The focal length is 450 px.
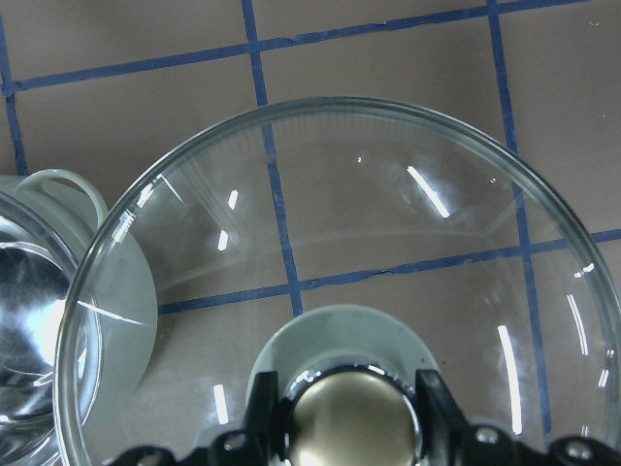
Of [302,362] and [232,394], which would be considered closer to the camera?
[302,362]

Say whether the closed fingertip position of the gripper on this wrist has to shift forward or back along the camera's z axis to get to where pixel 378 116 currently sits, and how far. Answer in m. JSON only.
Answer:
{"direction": "forward", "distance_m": 0.040}

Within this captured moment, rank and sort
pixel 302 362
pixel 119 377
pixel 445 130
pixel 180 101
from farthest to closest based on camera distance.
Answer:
pixel 180 101 > pixel 119 377 > pixel 445 130 > pixel 302 362

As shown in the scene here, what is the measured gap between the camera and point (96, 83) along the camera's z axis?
43.2 cm

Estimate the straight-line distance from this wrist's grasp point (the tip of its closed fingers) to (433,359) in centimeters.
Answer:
3.4

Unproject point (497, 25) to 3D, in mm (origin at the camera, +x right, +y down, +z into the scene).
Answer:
(176, -199, 435)

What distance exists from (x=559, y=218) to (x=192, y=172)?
0.167 m

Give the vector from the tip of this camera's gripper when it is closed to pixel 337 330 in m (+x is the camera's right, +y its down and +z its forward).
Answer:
(-0.003, -0.024, 0.002)

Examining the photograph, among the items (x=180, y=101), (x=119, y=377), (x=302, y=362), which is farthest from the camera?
(x=180, y=101)

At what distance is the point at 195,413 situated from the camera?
44.9 cm

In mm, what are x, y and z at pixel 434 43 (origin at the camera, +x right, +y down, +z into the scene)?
(114, -181, 435)

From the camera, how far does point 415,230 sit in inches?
17.44

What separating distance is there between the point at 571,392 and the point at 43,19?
636 mm

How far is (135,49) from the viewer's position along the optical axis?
16.96 inches

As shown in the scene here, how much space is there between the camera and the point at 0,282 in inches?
15.55

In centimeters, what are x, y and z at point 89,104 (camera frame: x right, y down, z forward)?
(-21.9, -12.2, 43.3)

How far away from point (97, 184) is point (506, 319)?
425 millimetres

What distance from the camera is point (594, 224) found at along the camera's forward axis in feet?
1.462

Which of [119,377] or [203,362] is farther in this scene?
[203,362]

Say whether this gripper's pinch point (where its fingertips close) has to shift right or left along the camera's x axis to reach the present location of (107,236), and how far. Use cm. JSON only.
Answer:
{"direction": "left", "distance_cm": 10.5}

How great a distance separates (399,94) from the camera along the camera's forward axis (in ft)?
1.433

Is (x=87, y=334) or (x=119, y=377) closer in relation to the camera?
(x=87, y=334)

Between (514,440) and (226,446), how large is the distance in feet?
0.238

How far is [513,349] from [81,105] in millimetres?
489

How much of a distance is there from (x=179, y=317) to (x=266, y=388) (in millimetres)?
326

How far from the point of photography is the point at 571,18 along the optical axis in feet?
1.428

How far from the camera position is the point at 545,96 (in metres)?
0.439
